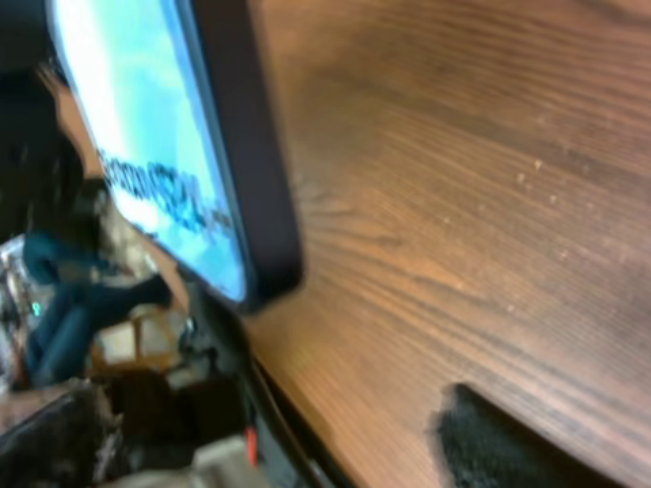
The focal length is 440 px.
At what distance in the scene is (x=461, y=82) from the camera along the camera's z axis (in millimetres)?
268

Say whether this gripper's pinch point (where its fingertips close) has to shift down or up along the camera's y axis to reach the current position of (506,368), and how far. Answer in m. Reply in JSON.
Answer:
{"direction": "down", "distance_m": 0.037}

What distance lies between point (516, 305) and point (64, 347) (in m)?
1.917

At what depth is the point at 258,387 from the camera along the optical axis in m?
0.422

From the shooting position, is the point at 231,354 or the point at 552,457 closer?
the point at 552,457

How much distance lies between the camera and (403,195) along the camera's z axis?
30.5 centimetres

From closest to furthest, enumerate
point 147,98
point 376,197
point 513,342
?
point 147,98, point 513,342, point 376,197

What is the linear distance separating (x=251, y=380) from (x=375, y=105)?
0.279m

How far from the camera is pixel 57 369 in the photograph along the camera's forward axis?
5.496ft

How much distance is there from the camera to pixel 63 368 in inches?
66.70

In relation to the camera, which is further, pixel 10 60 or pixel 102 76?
pixel 10 60

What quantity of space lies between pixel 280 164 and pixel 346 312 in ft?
1.049

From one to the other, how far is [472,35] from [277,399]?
35.5 cm

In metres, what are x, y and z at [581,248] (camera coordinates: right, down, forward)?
(0.126, 0.002, 0.230)

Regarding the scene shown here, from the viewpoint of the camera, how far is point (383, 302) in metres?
0.327

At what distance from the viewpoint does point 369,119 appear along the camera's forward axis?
1.057 ft

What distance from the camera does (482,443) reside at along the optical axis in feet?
0.259

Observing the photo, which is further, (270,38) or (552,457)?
(270,38)

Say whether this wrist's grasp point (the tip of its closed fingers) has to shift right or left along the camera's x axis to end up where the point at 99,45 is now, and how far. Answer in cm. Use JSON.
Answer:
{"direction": "left", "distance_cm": 2.4}

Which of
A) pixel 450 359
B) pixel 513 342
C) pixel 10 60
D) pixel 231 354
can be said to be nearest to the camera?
pixel 10 60

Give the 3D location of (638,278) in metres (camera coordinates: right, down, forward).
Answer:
(0.142, 0.016, 0.214)

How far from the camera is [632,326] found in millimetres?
217

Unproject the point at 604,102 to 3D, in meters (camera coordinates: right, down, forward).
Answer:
(0.130, -0.067, 0.218)

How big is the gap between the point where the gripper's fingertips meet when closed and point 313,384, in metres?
0.313

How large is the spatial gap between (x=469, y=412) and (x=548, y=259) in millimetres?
183

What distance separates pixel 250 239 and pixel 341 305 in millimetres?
320

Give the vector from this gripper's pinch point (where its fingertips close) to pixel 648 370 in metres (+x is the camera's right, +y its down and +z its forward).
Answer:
(0.156, 0.024, 0.120)
